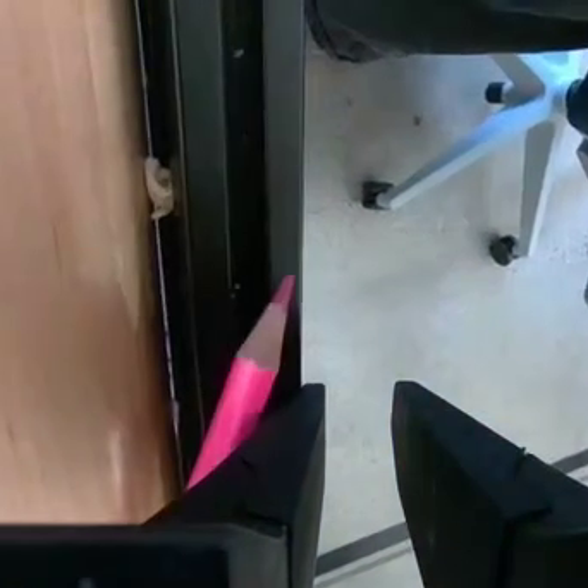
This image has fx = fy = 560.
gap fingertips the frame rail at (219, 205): 48 millimeters
